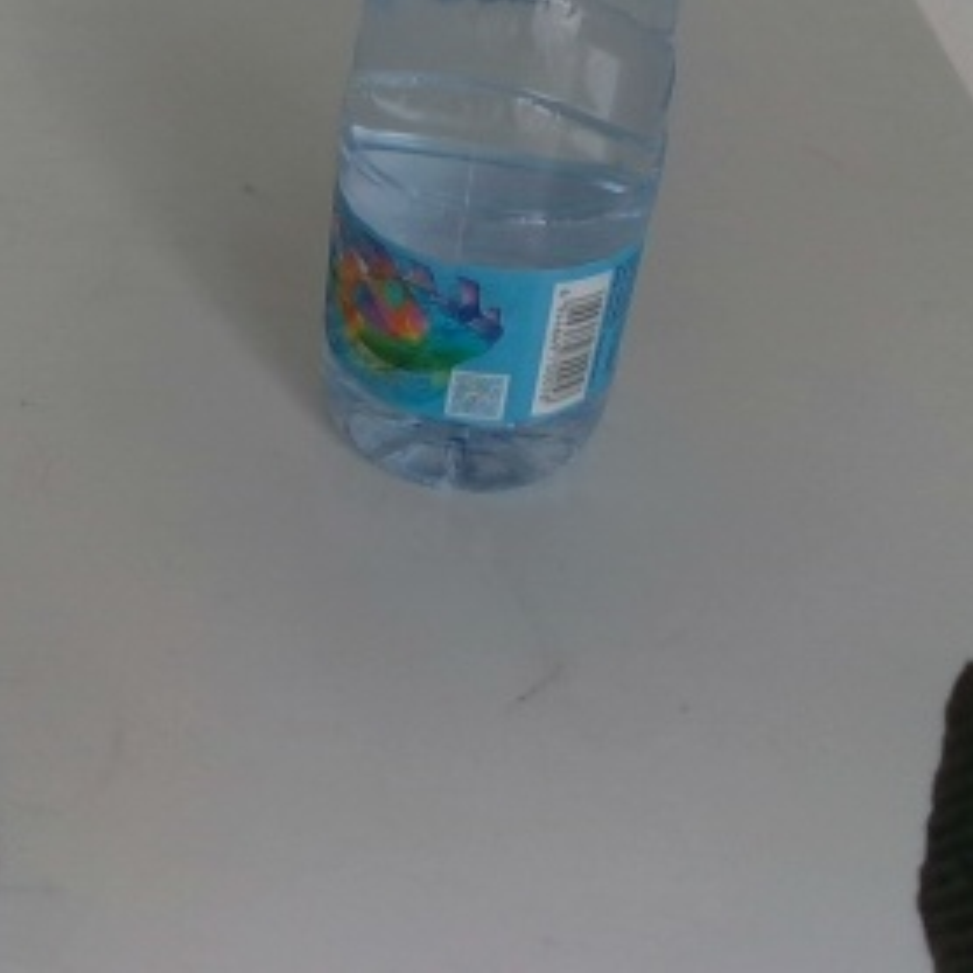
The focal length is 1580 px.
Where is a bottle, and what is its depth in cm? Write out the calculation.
Pixel: (512, 47)
Edges: (351, 75), (667, 115)
Apparent span = √((667 − 351)² + (115 − 75)²) = 319 px
True span ≈ 6.1 cm
Depth = focal length × true span ÷ apparent span = 1580 × 6.1 ÷ 319 = 30.2 cm
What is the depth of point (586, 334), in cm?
32.0
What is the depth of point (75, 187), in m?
0.43
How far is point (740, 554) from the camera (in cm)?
33.6
